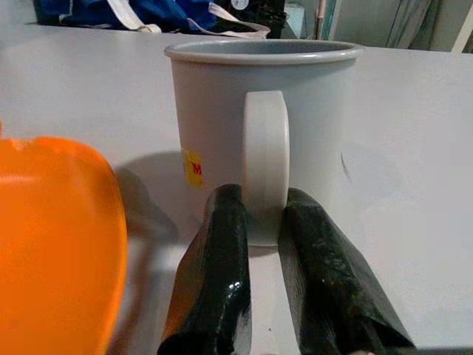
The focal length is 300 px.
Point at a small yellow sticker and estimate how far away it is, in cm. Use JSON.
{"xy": [191, 168], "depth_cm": 14.0}
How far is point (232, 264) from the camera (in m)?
0.062
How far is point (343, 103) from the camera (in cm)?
12.3
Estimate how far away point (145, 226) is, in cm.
15.1
